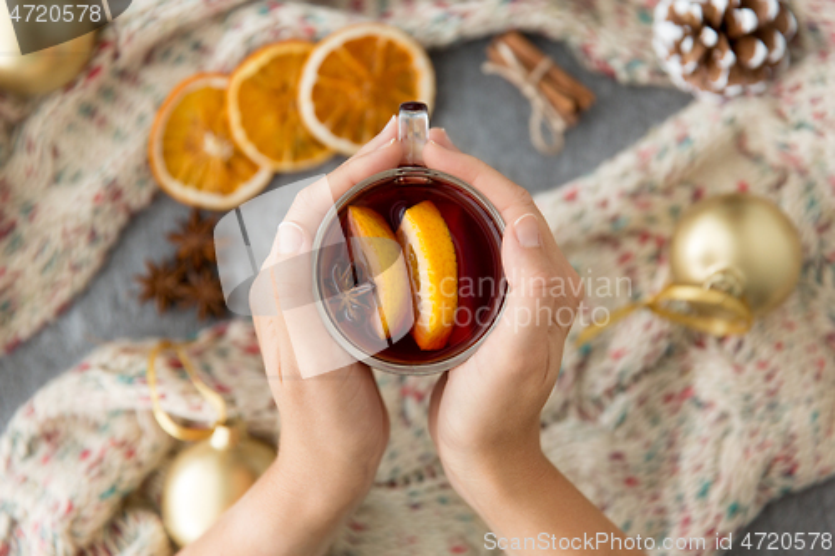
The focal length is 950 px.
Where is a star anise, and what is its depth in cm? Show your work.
Location: (196, 241)
Endpoints: (194, 267), (196, 209)
Size in the image = √((196 − 194)² + (267 − 209)²) = 58 px
Actual size ≈ 2.9 cm
Distance from the camera = focal length × actual size ÷ size in the image = 950 × 2.9 ÷ 58 = 47.5 cm
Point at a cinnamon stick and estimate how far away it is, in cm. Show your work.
Location: (551, 72)
Endpoints: (500, 35), (592, 104)
Size in the image = √((592 − 500)² + (104 − 35)²) = 115 px
Actual size ≈ 5.9 cm
Distance from the camera = focal length × actual size ÷ size in the image = 950 × 5.9 ÷ 115 = 48.7 cm
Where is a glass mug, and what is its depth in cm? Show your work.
Location: (399, 269)
Endpoints: (403, 373), (420, 102)
Size in the image = √((420 − 403)² + (373 − 102)²) = 272 px
Actual size ≈ 9.8 cm
Distance from the camera = focal length × actual size ÷ size in the image = 950 × 9.8 ÷ 272 = 34.2 cm
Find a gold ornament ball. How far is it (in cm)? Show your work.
Location: (738, 249)
Endpoints: (677, 229), (799, 269)
Size in the image = √((799 − 677)² + (269 − 229)²) = 128 px
Actual size ≈ 6.0 cm
Distance from the camera = focal length × actual size ÷ size in the image = 950 × 6.0 ÷ 128 = 44.5 cm
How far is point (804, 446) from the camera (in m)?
0.453
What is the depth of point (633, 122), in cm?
49.5
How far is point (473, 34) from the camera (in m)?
0.490
